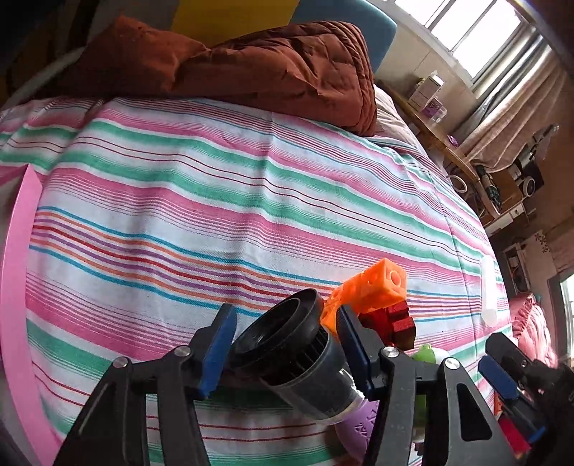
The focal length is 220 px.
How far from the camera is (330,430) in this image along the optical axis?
0.11 metres

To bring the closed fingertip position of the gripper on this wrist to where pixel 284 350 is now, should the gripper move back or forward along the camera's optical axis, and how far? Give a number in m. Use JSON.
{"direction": "back", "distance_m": 0.045}

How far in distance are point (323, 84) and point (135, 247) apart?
30.5 cm

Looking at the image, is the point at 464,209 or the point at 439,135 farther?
the point at 439,135

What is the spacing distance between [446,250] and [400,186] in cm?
11.8

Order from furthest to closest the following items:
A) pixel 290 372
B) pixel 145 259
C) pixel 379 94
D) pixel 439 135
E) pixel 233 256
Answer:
1. pixel 439 135
2. pixel 379 94
3. pixel 233 256
4. pixel 145 259
5. pixel 290 372

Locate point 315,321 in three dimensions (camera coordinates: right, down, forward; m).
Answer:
(0.014, 0.032, 0.096)

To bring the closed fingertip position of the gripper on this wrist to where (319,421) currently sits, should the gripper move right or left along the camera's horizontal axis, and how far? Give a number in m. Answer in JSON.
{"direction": "right", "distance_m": 0.019}

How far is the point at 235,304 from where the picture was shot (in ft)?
0.41

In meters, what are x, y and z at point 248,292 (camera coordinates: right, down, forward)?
(-0.022, 0.026, 0.133)

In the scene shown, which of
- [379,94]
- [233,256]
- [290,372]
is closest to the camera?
[290,372]

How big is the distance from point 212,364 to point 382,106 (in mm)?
547

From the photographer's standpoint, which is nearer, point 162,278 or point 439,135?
point 162,278

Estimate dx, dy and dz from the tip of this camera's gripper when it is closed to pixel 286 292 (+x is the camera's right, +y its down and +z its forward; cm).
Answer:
(0.1, -0.7, 1.4)

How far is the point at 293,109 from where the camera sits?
0.783 feet

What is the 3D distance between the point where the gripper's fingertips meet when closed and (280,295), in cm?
1.2

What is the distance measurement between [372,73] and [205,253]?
44.1 centimetres

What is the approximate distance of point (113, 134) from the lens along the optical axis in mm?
133

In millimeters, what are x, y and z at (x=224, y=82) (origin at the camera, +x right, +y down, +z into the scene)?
(-68, -187, 186)

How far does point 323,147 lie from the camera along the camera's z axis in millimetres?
242

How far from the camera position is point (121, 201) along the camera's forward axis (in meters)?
0.12

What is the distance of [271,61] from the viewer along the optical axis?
18.7 centimetres

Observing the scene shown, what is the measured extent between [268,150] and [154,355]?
19.3 cm

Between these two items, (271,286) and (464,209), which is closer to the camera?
(271,286)

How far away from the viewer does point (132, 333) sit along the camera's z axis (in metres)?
0.09

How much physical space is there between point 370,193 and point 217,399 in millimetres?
242

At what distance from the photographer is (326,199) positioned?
0.657 feet
